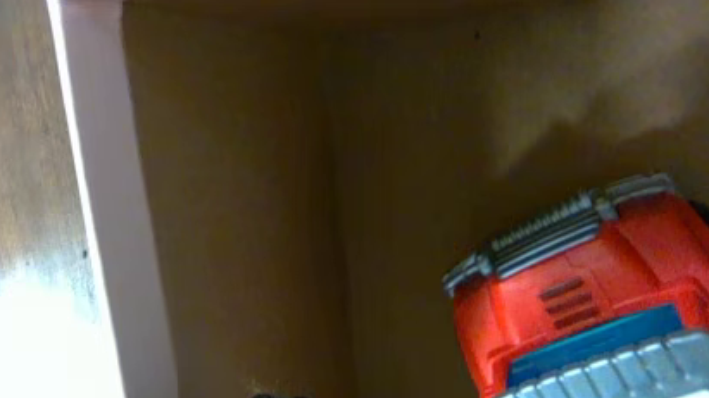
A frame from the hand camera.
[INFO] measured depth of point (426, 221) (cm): 17.2
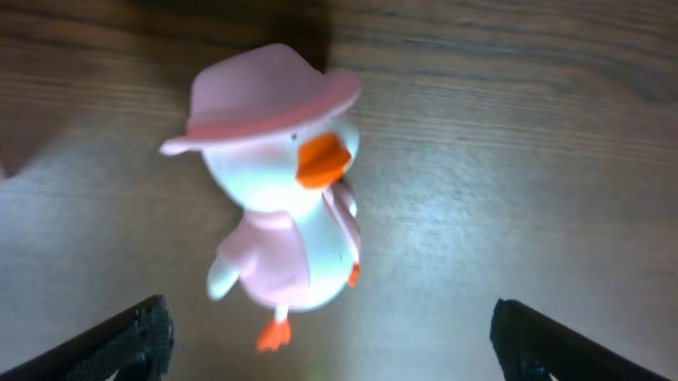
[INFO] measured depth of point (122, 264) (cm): 18.3
